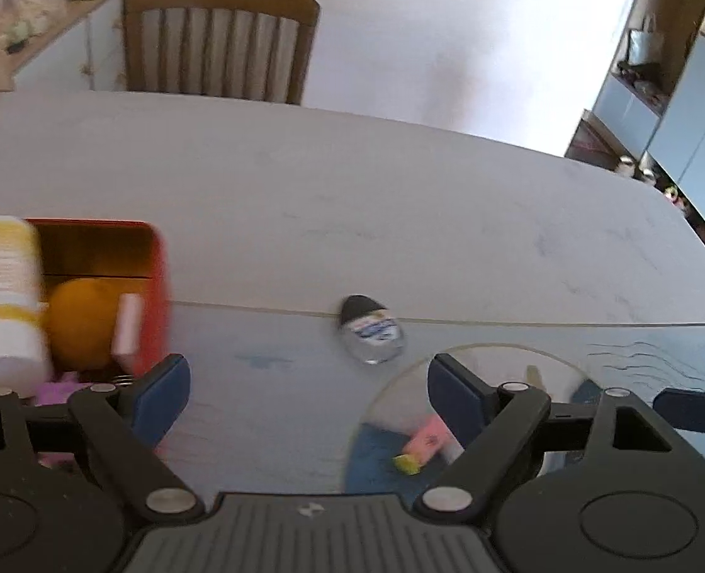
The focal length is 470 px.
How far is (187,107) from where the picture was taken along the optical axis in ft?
1.587

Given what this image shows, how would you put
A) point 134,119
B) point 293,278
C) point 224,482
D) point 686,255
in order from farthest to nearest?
point 686,255 → point 134,119 → point 293,278 → point 224,482

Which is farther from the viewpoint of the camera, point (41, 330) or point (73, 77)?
point (73, 77)

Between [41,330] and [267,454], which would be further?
[267,454]

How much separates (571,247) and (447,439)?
0.902ft

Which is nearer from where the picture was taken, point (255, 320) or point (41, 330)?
point (41, 330)

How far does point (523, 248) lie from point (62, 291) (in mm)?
387

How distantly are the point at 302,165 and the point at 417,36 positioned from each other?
82.4cm

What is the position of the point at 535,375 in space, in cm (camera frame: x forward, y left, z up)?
(33.2, -13.8, -6.8)

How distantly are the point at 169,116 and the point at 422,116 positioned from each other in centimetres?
90.9

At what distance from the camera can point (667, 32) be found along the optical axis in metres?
2.184

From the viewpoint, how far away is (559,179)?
0.540 m

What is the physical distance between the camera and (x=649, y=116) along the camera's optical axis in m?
2.197

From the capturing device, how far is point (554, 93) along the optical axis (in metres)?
1.204

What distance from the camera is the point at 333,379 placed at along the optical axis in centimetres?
29.9

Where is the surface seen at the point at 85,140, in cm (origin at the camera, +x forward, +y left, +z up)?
(41.3, 27.4, 14.9)

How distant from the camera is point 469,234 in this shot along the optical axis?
42.8 centimetres

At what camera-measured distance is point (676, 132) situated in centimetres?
200.6

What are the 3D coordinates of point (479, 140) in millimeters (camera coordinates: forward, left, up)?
(562, -164, 182)

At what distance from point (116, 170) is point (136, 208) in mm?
62

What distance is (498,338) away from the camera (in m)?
0.350

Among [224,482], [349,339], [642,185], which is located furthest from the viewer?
[642,185]

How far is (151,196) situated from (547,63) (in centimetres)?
118.2
